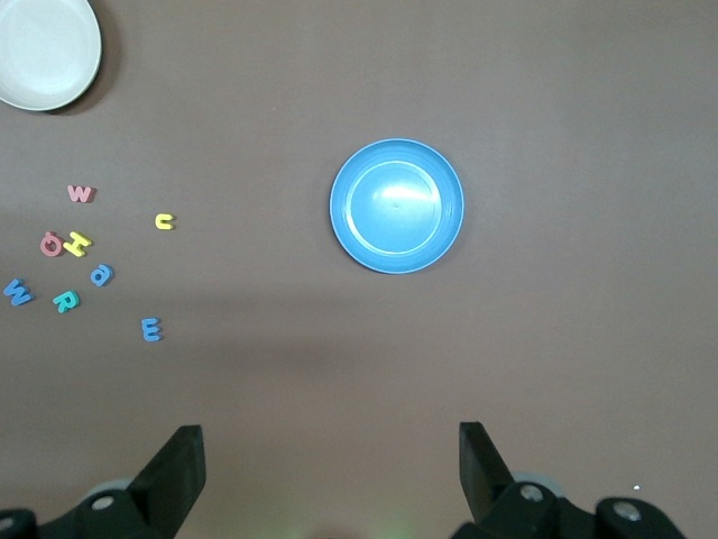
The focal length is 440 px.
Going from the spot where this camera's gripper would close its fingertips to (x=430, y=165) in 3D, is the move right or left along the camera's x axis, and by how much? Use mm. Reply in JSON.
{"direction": "right", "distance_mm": 114}

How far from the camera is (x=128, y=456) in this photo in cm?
71.2

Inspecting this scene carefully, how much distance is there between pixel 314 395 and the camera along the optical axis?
69.6cm

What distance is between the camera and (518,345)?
68.2 cm

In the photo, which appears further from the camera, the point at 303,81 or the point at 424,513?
the point at 424,513

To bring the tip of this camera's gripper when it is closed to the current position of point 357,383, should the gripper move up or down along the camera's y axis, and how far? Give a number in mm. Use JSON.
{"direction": "down", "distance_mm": 119}

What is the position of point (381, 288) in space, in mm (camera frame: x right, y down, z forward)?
(32, 26, 677)

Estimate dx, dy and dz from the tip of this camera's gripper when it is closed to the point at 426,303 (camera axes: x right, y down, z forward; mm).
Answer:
(113, -9, 514)

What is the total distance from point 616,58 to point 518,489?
72.8cm

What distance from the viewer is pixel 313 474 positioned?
709mm

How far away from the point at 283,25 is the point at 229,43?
8.5 cm

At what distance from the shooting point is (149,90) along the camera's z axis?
0.653m

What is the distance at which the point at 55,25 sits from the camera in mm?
638

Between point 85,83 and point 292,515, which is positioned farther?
point 292,515

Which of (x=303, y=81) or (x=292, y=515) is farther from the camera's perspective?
(x=292, y=515)

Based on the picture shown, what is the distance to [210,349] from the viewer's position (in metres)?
0.692

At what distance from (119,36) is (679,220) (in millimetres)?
893

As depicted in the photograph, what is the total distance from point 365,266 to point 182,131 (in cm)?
34.7

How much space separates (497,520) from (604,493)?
0.776 metres

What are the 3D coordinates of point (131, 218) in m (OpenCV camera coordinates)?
(-0.358, -0.082, 0.673)

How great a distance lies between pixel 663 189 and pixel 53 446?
105.6cm

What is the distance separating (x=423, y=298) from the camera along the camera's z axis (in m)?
0.677

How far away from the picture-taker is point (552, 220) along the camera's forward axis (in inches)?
26.07

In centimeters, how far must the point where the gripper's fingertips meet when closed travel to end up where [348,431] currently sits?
57.3

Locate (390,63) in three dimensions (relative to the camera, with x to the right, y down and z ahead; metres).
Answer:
(0.044, -0.309, 0.644)
